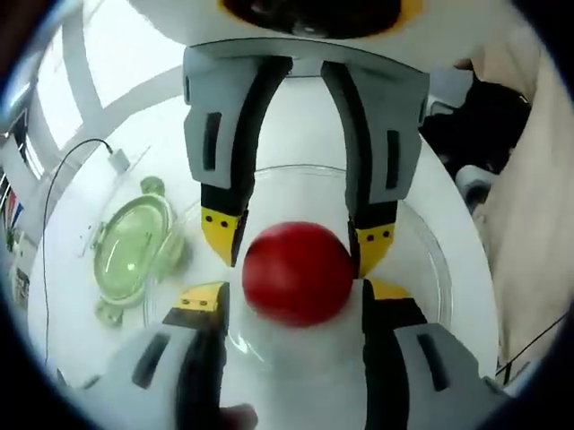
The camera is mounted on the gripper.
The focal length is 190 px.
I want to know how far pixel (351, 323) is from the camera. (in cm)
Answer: around 11.6 cm
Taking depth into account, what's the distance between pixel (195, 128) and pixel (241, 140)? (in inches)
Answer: around 0.9 in
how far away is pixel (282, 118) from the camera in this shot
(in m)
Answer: around 0.322 m
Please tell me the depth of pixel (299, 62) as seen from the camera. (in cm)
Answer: around 51.7 cm
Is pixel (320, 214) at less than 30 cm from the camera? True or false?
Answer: true
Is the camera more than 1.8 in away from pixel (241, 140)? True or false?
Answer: true
